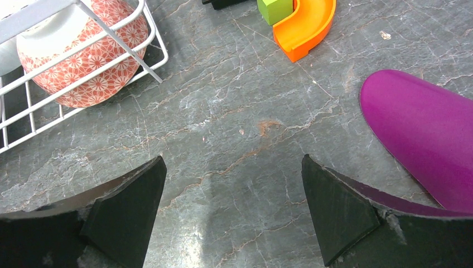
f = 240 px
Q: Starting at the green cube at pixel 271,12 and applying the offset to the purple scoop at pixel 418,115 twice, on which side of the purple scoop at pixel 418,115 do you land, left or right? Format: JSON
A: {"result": "right"}
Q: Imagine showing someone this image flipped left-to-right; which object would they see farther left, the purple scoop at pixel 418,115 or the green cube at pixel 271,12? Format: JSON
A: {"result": "the purple scoop"}
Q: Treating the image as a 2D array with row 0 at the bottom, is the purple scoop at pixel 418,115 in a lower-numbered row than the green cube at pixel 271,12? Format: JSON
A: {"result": "yes"}
